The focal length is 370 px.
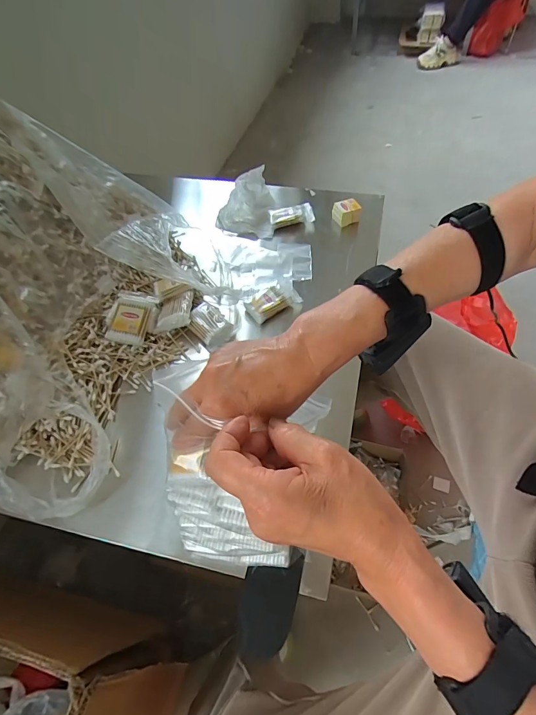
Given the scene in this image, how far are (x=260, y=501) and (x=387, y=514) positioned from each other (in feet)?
0.26

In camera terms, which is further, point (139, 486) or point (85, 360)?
point (85, 360)

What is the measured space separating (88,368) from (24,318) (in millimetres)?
129

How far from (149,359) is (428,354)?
0.42 m

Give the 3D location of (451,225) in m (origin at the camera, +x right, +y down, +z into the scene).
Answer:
(0.146, -0.105, 0.292)

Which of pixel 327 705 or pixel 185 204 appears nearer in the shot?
pixel 327 705

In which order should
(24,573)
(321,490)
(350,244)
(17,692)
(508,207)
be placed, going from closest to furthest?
(321,490), (508,207), (17,692), (350,244), (24,573)

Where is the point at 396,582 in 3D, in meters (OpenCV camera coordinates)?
(0.075, 0.132, 0.212)

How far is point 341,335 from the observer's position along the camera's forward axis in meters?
0.28

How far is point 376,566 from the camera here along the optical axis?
8.61 inches

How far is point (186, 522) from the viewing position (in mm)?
386

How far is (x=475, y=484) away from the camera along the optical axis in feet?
1.39

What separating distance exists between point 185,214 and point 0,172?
0.38 meters

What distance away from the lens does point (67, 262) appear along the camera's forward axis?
0.67 metres

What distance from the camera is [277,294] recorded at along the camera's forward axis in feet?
2.11

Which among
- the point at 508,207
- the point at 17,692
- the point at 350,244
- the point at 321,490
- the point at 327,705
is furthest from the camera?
the point at 350,244

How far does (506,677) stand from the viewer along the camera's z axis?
0.19 metres

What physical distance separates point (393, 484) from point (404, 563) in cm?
73.1

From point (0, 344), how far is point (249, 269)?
15.97 inches

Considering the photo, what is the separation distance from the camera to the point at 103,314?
648 mm

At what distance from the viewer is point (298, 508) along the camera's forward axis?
0.22 meters

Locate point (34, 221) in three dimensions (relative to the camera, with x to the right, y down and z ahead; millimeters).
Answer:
(-381, -223, 636)

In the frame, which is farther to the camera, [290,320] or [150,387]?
[290,320]
